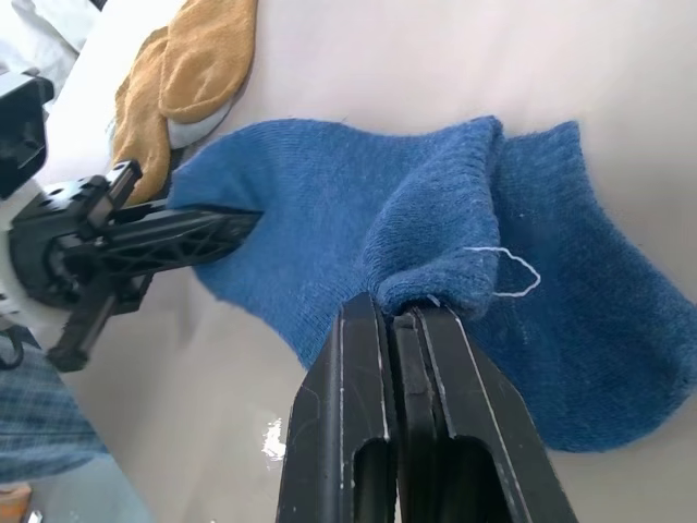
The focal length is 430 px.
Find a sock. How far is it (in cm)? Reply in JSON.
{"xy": [390, 217], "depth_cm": 10.9}
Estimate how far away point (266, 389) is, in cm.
18.6
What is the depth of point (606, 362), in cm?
10.9
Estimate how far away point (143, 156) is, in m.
0.293
